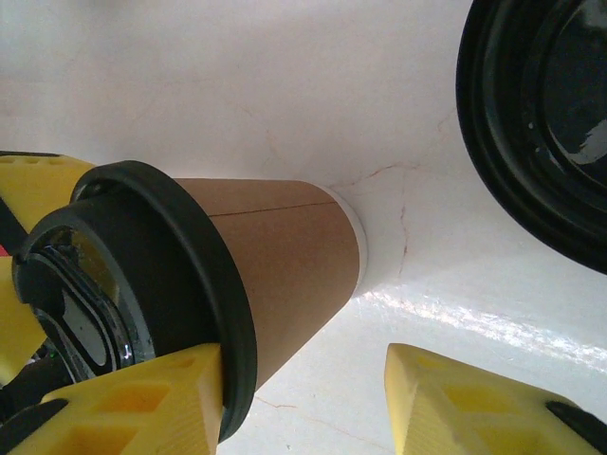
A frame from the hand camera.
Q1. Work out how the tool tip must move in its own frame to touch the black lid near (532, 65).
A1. Right by 55 mm, up by 67 mm and forward by 30 mm.

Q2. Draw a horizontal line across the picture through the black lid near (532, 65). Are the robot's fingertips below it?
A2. Yes.

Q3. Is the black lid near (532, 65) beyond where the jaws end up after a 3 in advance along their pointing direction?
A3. No.

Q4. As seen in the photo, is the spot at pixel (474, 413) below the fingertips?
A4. Yes.

